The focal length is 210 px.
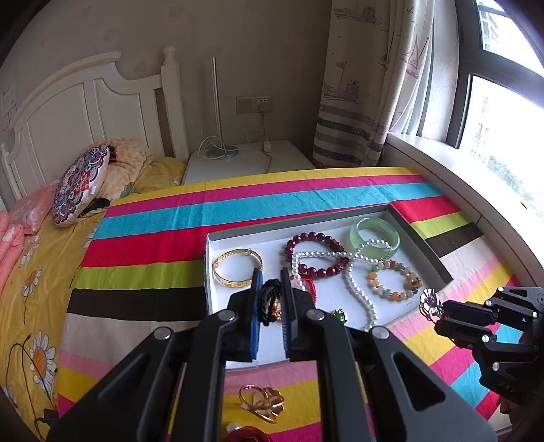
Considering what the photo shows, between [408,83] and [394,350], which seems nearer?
[394,350]

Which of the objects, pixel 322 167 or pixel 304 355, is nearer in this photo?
pixel 304 355

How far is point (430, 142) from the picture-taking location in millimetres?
591

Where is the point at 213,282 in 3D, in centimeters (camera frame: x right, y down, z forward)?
(-6.7, 6.7, 23.0)

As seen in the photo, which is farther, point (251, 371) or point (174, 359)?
point (251, 371)

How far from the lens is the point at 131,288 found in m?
0.225

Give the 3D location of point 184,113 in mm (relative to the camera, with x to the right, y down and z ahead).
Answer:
(-419, -532, 845)

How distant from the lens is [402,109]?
20.06 inches

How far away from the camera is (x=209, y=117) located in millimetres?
894

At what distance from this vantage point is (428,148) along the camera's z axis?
50.8 cm

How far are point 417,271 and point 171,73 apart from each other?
1.057 metres

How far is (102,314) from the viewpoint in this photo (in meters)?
0.187

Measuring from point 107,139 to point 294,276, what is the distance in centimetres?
108.4

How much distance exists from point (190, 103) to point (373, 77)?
31.51 inches

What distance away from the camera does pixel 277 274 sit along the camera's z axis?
0.813 feet

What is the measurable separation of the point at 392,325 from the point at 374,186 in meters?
0.314

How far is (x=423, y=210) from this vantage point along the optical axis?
35.5 centimetres

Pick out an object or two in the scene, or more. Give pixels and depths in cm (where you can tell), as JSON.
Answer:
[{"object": "white jewelry tray", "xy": [305, 226], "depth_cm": 29.1}, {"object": "pearl necklace", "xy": [357, 288]}, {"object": "black cord necklace", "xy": [268, 301]}, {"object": "striped cloth", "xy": [153, 245], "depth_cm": 28.5}]
